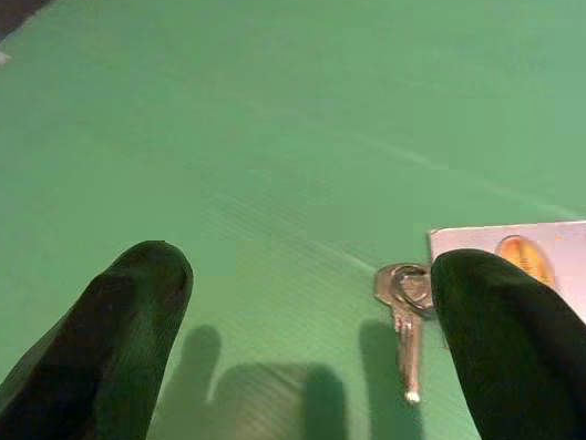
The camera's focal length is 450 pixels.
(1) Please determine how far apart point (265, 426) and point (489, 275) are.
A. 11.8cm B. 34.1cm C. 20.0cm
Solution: A.
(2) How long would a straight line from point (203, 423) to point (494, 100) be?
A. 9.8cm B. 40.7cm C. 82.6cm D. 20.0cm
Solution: D.
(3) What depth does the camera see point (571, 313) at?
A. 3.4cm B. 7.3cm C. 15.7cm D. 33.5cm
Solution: B.
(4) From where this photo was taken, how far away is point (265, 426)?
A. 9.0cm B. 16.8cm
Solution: B.
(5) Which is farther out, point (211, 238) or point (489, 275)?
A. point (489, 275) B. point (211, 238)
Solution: B.
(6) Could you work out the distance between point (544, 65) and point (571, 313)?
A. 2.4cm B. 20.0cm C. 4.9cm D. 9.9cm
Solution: B.
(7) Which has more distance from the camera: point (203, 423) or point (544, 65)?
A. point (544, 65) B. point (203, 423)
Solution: A.
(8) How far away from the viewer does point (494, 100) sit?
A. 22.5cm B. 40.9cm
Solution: A.
